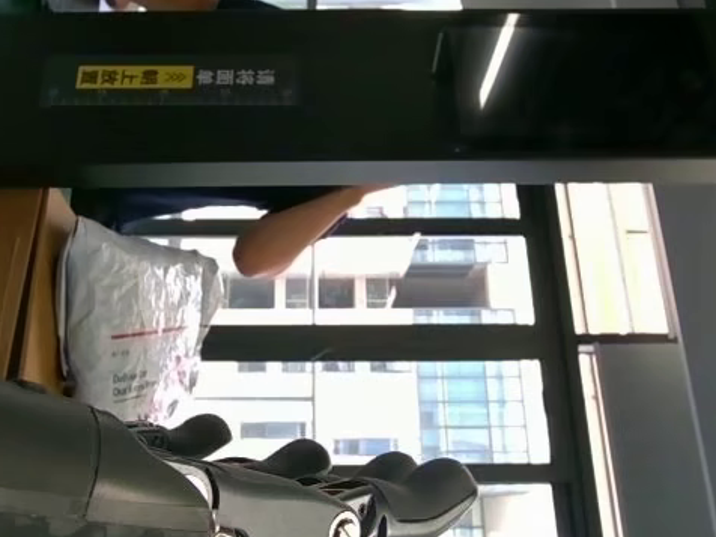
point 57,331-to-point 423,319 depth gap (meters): 2.84
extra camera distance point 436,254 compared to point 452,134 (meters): 2.94
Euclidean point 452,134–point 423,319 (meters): 2.88
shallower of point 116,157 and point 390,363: point 116,157
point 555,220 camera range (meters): 3.43
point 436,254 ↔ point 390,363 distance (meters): 0.63
